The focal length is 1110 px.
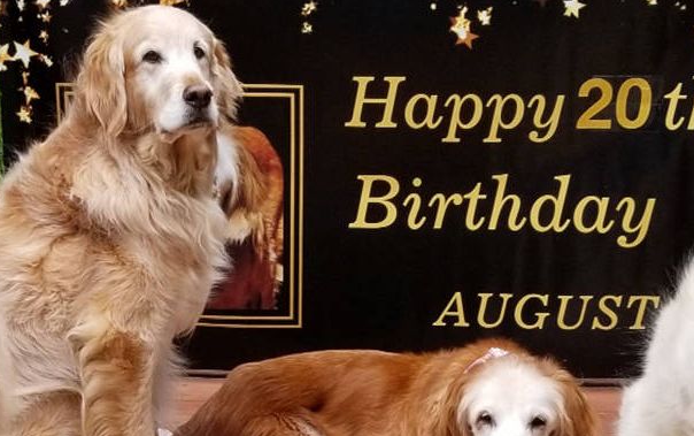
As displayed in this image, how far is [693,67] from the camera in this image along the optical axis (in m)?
3.50

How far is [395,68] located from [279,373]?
1063mm

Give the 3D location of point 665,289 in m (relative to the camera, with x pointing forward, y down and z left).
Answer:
(3.70, 0.23, -1.03)

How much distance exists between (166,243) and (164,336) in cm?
24

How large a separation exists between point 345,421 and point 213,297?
910mm

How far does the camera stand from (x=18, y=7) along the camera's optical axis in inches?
132

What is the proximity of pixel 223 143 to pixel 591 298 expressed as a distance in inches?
56.1

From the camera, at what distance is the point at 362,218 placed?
11.8ft

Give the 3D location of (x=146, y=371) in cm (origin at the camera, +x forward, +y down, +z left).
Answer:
(269, 37, 49)

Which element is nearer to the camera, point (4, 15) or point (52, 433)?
point (52, 433)

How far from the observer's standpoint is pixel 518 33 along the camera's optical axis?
11.4 ft

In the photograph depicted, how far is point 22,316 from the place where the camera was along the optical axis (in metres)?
2.66

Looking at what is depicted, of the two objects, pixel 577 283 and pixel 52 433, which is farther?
pixel 577 283

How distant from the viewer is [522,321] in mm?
3708

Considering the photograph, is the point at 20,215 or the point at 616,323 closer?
the point at 20,215

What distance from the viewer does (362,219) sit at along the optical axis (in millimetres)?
3604

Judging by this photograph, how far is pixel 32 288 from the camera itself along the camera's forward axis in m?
2.66

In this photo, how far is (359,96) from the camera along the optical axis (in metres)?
3.51

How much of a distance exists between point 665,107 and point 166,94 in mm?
1685

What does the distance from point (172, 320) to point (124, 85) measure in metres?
0.59

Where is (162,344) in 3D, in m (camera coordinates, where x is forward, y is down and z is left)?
(2.76, 0.32, 0.46)
